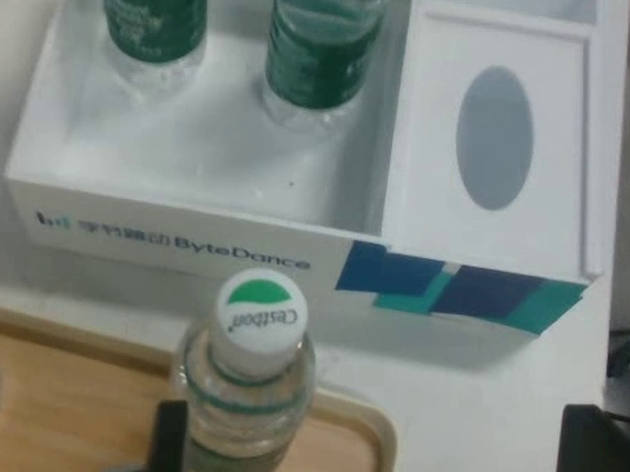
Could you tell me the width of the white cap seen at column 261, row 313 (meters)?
I'd estimate 0.03 meters.
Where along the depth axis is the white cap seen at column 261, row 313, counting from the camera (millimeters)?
Roughly 279 millimeters from the viewpoint.
